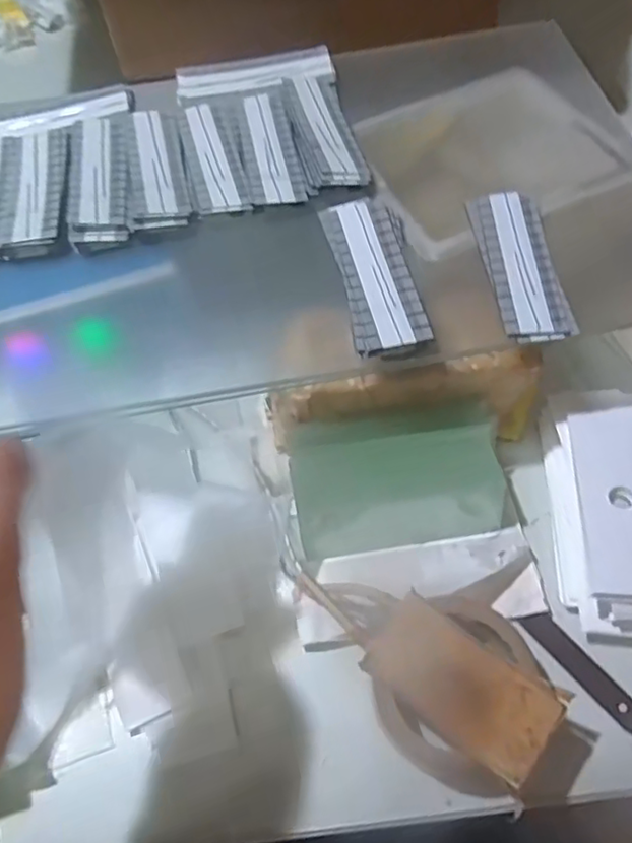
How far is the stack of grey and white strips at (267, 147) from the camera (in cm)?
48.1
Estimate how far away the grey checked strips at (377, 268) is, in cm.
41.1
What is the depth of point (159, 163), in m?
0.471
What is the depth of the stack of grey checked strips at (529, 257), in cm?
41.8
